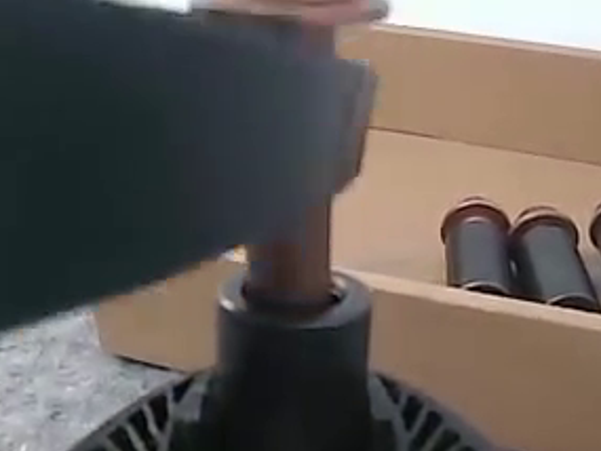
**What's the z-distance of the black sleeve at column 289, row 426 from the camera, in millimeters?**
Roughly 113 mm.

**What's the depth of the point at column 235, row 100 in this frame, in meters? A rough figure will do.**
About 0.08 m.

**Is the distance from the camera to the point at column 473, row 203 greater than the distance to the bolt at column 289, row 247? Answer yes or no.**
Yes

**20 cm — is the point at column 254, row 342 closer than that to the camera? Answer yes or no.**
Yes

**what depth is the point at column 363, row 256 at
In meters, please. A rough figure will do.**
Roughly 0.29 m from the viewpoint.

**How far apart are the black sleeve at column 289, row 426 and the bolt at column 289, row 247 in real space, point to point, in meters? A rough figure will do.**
Roughly 0.02 m.

